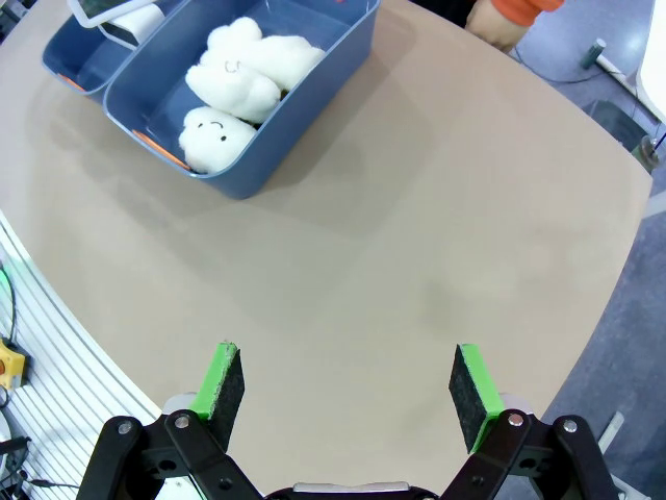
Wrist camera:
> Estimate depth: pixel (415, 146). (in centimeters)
39.7 centimeters
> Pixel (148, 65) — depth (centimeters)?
36.1 centimeters
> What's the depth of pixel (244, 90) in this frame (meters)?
0.336 meters
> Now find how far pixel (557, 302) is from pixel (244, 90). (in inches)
15.6 inches
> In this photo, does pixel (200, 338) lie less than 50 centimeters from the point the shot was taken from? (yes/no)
yes
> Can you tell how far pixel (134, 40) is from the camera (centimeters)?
40.2 centimeters
